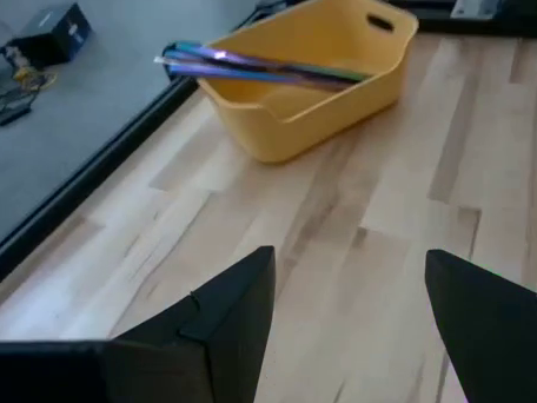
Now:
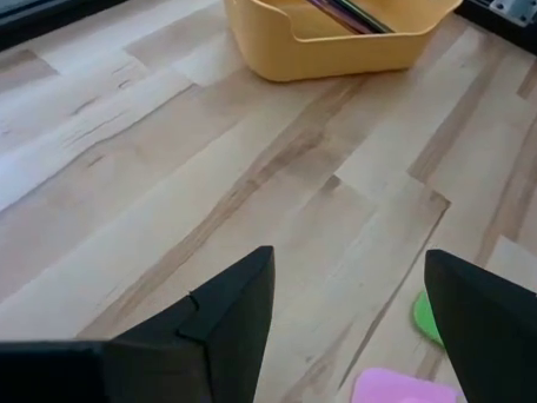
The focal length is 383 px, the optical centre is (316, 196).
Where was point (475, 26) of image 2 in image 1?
[447, 36]
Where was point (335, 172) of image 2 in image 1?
[360, 224]
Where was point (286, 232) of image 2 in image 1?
[332, 296]
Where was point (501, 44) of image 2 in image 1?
[477, 41]
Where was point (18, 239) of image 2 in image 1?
hidden
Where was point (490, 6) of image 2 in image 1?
[451, 16]
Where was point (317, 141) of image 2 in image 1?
[335, 201]
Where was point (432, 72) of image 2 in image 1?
[421, 95]
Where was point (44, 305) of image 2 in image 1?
out of view
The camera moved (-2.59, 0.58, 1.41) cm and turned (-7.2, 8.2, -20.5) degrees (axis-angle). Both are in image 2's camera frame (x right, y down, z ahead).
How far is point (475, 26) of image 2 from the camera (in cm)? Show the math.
In image 1: (447, 36)
Lens distortion: small
Without the rotation = (447, 36) rotated by (7.2, -8.2, 20.5) degrees = (450, 35)
Shift in x = 450 - 475 = -25 px
Pixels from centre = 450 - 316 = 134 px
Depth = (focal length * move right - pixels from centre * move ahead) / shift = (383 * (-2.59) - 134 * 1.41) / (-25) = (-991.97 - 188.94) / (-25) = -1180.91 / (-25) = 47.2 cm
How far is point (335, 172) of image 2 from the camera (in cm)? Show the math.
In image 1: (360, 224)
Lens distortion: small
Without the rotation = (360, 224) rotated by (7.2, -8.2, 20.5) degrees = (302, 181)
Shift in x = 302 - 335 = -33 px
Pixels from centre = 302 - 316 = -14 px
Depth = (focal length * move right - pixels from centre * move ahead) / shift = (383 * (-2.59) - (-14) * 1.41) / (-33) = (-991.97 - (-19.74)) / (-33) = -972.23 / (-33) = 29.5 cm
